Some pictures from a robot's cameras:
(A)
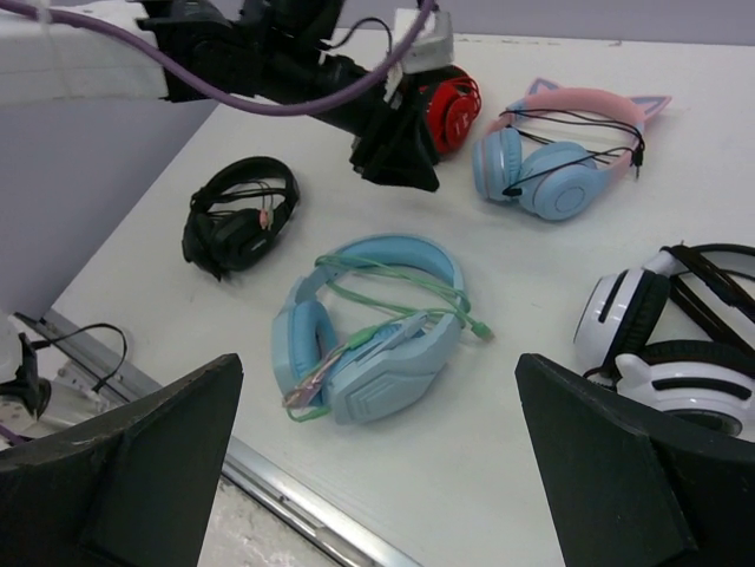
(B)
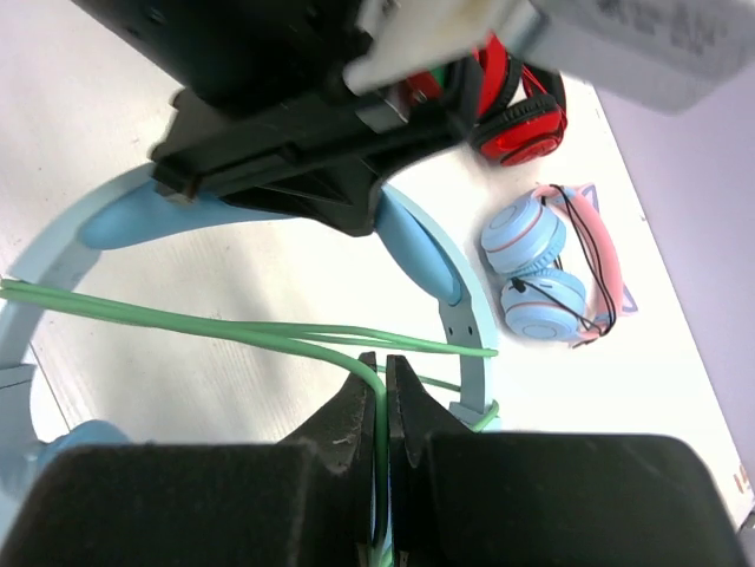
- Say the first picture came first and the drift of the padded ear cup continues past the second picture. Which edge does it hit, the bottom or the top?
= the bottom
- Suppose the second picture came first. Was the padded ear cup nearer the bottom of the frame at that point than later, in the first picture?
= yes
